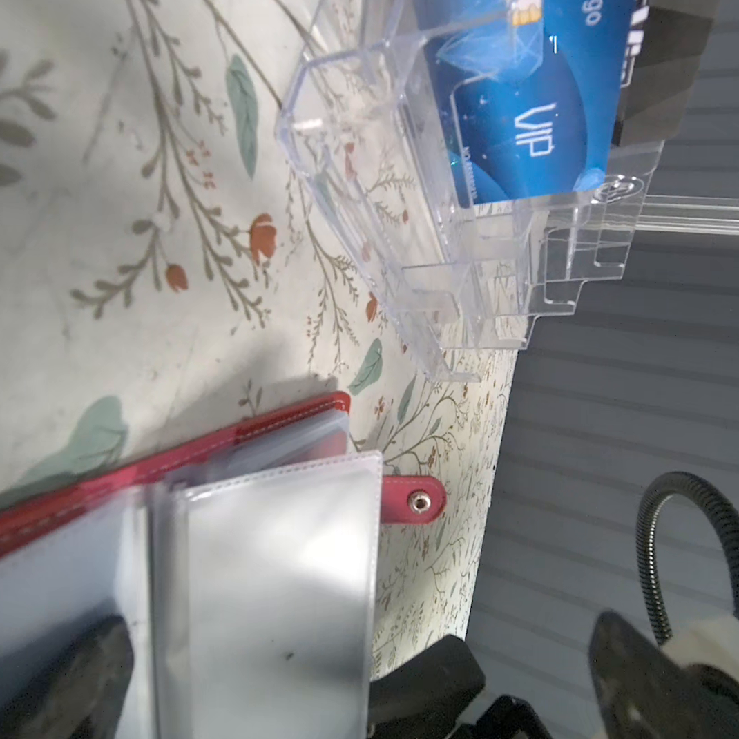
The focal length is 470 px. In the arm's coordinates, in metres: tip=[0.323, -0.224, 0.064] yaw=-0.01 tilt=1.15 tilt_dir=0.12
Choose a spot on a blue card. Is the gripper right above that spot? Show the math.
Blue card: at (525, 76)
Going straight down, the gripper lands at: (266, 601)
Error right in the picture ≈ 0.099 m
Error up in the picture ≈ 0.109 m
Picture right, in the arm's axes = (cos(yaw), sin(yaw)) = (cos(-0.01), sin(-0.01)) = (1.000, -0.010)
Picture up, in the arm's axes = (-sin(yaw), cos(yaw)) = (0.010, 1.000)
Move = error right × picture right + error up × picture up = 0.099 × (1.000, -0.010) + 0.109 × (0.010, 1.000) = (0.100, 0.108) m
New position = tip + move = (0.323, -0.224) + (0.100, 0.108) = (0.423, -0.116) m
Distance to move = √(0.100² + 0.108²) = 0.147 m
Lined up (within 0.02 m)? 0.147 ≥ 0.02, so no
